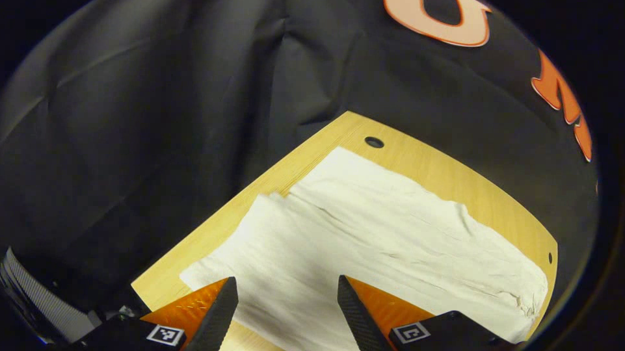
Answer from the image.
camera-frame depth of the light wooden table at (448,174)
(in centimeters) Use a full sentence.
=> The depth of the light wooden table at (448,174) is 52.7 centimeters.
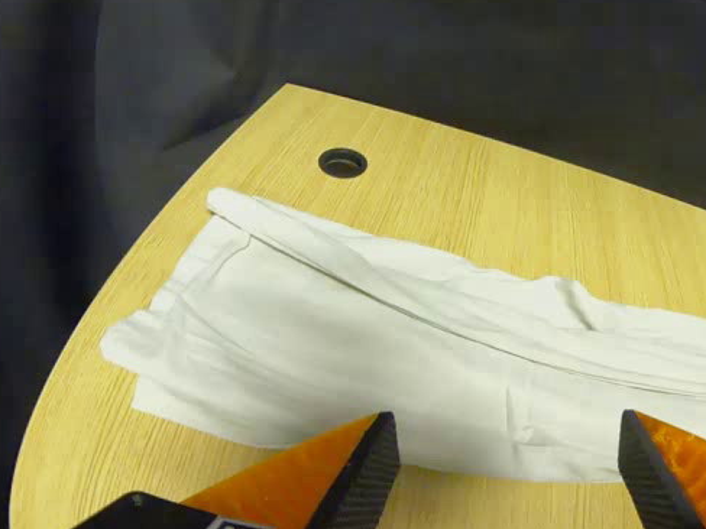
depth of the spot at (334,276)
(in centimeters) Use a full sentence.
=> The depth of the spot at (334,276) is 40.3 centimeters.
